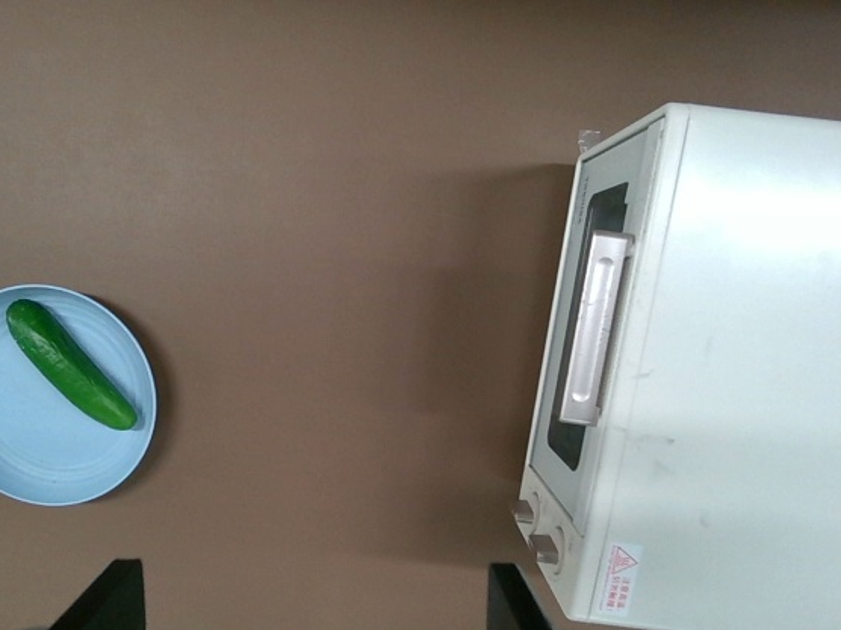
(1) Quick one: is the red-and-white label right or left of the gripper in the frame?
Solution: right
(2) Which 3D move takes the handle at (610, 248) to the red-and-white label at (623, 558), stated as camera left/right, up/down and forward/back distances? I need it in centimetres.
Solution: 1.7 centimeters right / 21.3 centimeters down / 1.6 centimeters forward
